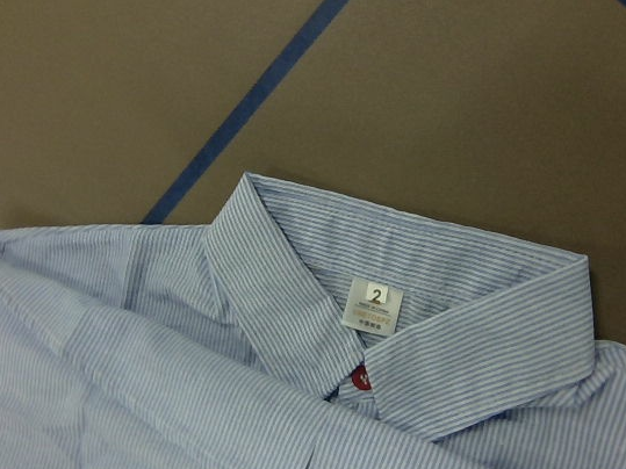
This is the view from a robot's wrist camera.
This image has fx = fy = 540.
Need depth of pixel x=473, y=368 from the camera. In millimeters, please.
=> 232 mm
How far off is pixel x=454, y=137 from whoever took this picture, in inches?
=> 9.6 in
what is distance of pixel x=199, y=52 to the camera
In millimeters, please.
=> 286 mm
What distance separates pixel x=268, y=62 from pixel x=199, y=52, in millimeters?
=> 40 mm
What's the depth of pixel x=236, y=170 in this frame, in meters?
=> 0.279 m
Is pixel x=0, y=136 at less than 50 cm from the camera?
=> yes
